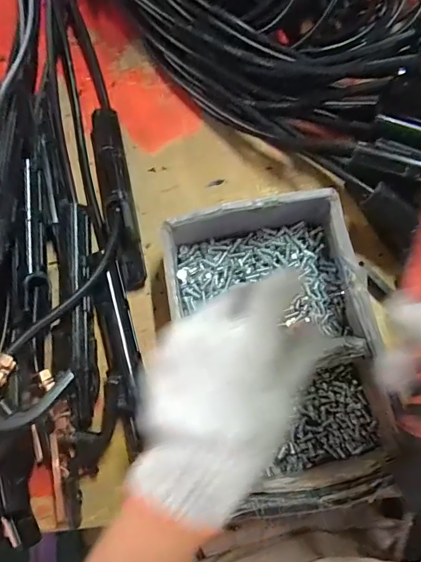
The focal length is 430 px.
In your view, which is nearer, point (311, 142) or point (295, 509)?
point (295, 509)

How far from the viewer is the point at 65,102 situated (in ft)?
1.63

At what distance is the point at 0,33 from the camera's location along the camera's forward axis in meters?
0.53

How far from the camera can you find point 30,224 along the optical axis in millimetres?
400

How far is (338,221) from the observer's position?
0.40m

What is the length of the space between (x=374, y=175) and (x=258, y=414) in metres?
0.28

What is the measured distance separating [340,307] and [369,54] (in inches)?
10.43

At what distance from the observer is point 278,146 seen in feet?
1.57

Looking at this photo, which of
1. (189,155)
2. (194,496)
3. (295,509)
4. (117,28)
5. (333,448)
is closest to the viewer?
(194,496)

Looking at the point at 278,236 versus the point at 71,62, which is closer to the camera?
the point at 278,236

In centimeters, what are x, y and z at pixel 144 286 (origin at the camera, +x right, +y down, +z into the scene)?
(-6.6, 0.5, 43.2)

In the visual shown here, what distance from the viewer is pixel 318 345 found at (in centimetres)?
39.9

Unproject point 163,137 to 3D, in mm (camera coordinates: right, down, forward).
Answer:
(-52, -159, 481)

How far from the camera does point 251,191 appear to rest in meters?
0.47

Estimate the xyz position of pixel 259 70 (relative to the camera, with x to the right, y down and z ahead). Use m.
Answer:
(0.055, -0.234, 0.487)

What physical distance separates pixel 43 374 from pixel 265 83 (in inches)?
15.44

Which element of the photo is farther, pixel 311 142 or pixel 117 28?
pixel 117 28

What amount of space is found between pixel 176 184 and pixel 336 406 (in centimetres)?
27.9

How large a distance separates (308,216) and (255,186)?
68 millimetres

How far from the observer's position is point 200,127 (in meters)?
0.49

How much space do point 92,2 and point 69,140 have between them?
0.21 m

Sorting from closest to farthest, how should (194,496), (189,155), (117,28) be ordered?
(194,496)
(189,155)
(117,28)

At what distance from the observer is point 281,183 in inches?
18.71
